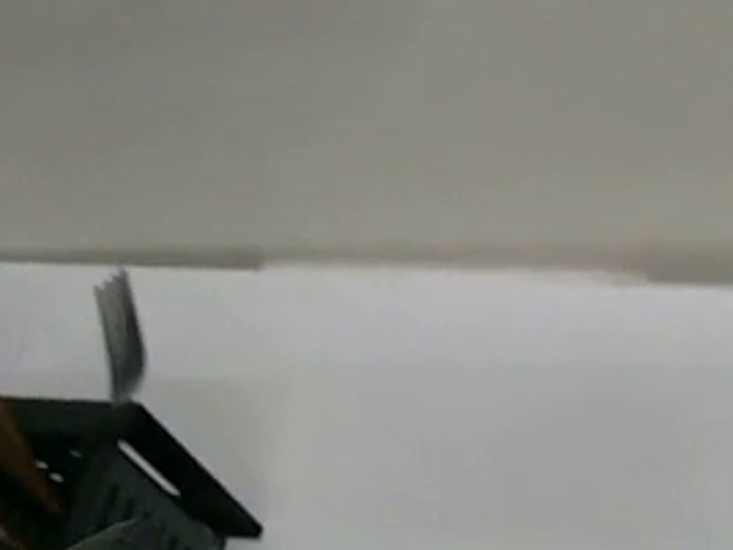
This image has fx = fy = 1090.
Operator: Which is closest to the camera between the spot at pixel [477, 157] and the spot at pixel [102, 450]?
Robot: spot at pixel [102, 450]
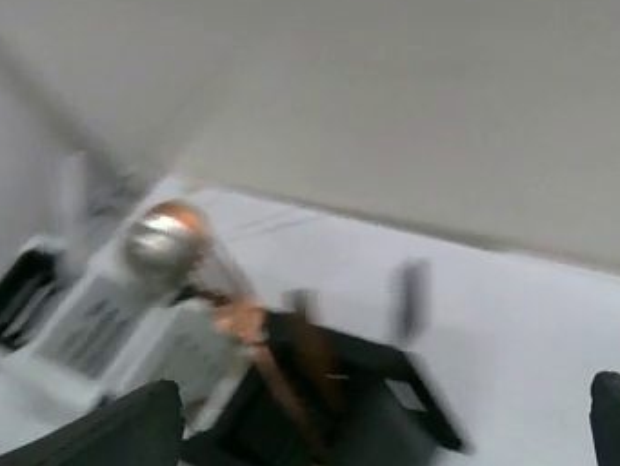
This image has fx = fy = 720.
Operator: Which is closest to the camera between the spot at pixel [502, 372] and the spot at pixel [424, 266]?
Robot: spot at pixel [502, 372]
